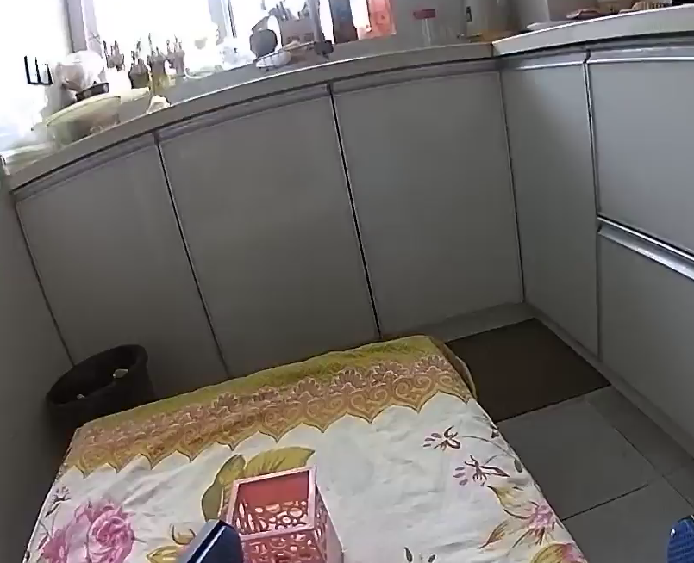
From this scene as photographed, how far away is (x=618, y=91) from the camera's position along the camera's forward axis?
752 millimetres

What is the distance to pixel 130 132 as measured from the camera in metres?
1.11

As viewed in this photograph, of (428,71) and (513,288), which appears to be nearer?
(428,71)

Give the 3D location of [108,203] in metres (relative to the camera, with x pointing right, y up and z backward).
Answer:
(-0.564, 0.200, -1.158)

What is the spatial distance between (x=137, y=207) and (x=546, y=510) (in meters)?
1.07

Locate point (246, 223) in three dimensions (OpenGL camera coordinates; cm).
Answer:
(-23.4, 13.9, -122.5)

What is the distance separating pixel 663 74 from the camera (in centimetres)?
63.1

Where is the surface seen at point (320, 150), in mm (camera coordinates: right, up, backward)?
(-68, 301, -1198)

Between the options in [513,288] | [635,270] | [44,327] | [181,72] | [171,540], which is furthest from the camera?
[181,72]

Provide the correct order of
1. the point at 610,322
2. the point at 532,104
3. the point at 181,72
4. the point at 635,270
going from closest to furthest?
the point at 635,270
the point at 610,322
the point at 532,104
the point at 181,72

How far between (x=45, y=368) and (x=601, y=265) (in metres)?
1.24

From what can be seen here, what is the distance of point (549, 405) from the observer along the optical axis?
1069mm

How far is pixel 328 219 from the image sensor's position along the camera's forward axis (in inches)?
49.26

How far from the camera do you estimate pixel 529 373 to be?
1208 millimetres

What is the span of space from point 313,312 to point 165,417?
0.60 m

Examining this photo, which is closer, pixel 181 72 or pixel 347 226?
pixel 347 226

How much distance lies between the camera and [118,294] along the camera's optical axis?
1224 mm

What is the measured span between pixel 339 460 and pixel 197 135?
84.7 centimetres

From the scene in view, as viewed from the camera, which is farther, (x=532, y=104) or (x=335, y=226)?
(x=335, y=226)

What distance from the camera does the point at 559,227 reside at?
1.09 metres

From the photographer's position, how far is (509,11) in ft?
5.05

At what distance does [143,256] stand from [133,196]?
0.14 meters

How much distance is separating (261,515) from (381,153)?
94.4 cm
